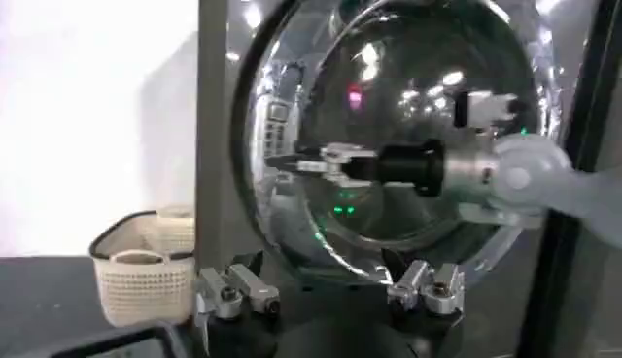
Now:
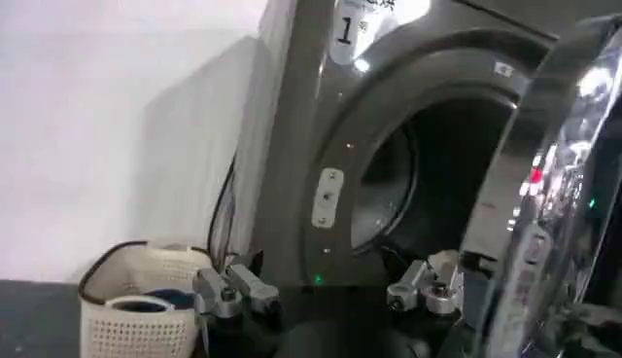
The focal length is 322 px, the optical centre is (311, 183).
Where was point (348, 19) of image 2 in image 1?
out of view
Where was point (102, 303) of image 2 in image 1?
[107, 257]
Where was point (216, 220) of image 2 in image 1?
hidden
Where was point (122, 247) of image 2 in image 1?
[135, 217]
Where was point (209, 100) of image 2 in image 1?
[195, 75]
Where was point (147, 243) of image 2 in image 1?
[156, 213]
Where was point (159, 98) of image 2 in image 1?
[149, 80]
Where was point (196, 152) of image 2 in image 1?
[191, 126]
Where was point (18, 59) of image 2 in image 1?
[21, 63]
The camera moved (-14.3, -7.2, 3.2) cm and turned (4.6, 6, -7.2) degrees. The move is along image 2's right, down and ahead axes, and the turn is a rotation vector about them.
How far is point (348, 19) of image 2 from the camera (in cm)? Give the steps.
Same point in image 1: out of view, so can't triangulate
Depth ≈ 40.8 cm
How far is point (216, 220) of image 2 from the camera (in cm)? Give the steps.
Same point in image 1: hidden, so can't triangulate
Depth ≈ 114.8 cm
